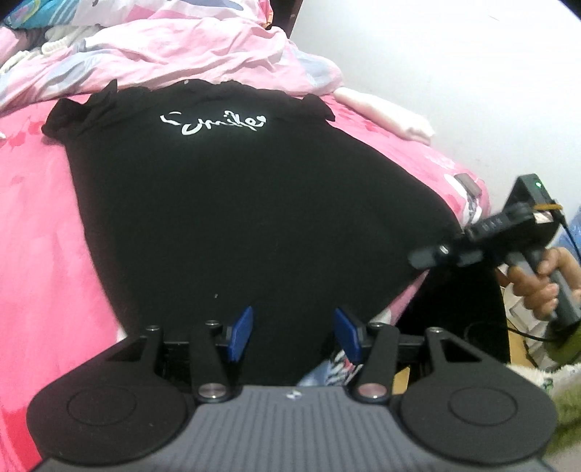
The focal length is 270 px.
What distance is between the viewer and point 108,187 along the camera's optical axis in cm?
20.5

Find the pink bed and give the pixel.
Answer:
(47,225)

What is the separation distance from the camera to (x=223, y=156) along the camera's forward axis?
300mm

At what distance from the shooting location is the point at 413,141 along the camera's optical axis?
2.281ft

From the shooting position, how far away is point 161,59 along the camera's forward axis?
480 millimetres

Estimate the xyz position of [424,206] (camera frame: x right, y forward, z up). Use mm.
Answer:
(188, 350, 59)

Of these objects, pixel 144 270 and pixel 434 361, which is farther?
pixel 144 270

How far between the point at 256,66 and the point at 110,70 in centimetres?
36.2

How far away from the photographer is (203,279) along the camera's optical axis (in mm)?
169

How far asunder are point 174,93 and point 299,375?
50.7 cm

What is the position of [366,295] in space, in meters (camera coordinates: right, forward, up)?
(0.061, 0.213, -0.038)

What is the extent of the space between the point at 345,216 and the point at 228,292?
15.6 cm

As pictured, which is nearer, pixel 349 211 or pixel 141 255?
pixel 141 255

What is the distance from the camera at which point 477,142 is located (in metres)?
1.211

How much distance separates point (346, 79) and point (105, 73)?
170.9cm

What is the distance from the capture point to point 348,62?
1.576 m

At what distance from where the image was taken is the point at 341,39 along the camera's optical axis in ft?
4.992

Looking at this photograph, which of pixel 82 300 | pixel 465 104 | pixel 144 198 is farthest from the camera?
pixel 465 104
